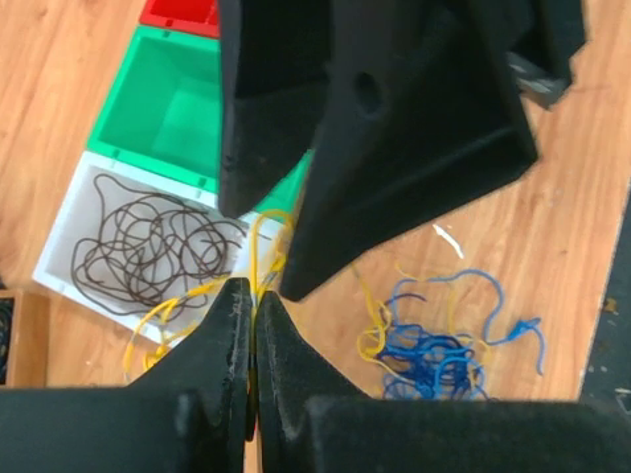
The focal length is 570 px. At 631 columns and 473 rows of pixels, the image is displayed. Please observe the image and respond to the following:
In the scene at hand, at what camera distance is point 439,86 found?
0.417 feet

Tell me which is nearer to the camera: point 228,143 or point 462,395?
point 228,143

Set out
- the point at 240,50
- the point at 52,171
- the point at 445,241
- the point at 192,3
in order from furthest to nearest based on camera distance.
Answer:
the point at 52,171
the point at 192,3
the point at 445,241
the point at 240,50

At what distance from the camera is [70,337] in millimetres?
535

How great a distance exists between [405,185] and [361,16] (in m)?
0.060

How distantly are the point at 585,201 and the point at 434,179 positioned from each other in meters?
0.325

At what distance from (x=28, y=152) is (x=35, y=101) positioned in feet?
0.200

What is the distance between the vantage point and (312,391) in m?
0.081

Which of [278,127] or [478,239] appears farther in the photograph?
[478,239]

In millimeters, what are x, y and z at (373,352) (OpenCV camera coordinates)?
(44, 90, 454)

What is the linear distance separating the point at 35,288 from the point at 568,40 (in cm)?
55.4

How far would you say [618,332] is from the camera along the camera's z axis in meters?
0.419

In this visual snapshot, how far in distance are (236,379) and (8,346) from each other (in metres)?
0.495

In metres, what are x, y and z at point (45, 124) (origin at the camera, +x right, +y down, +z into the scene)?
(-0.296, -0.122, 0.595)

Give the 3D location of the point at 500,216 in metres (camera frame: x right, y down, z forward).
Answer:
(0.139, -0.016, 0.450)

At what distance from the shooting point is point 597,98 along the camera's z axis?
0.449m

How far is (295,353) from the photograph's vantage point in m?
0.097

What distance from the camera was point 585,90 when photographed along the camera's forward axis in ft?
1.481

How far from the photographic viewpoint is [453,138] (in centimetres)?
14.5

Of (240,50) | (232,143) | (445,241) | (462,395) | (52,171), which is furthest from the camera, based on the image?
(52,171)

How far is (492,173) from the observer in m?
0.157

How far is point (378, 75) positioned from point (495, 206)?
1.202ft

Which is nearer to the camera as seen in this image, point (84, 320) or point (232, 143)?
point (232, 143)
